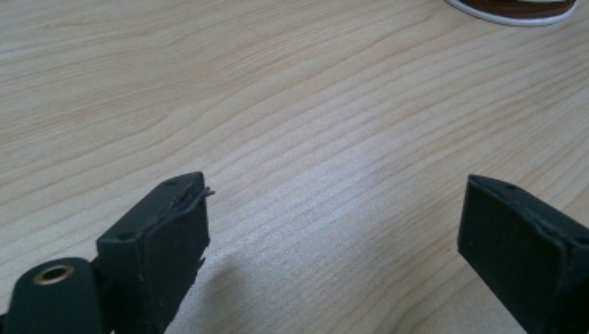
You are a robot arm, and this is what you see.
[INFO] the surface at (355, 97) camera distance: 15.9 cm.
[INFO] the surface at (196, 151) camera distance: 14.0 cm.
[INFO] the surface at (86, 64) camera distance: 17.0 cm.
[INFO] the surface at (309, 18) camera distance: 19.6 cm.
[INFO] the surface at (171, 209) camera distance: 7.6 cm.
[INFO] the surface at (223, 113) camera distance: 15.2 cm.
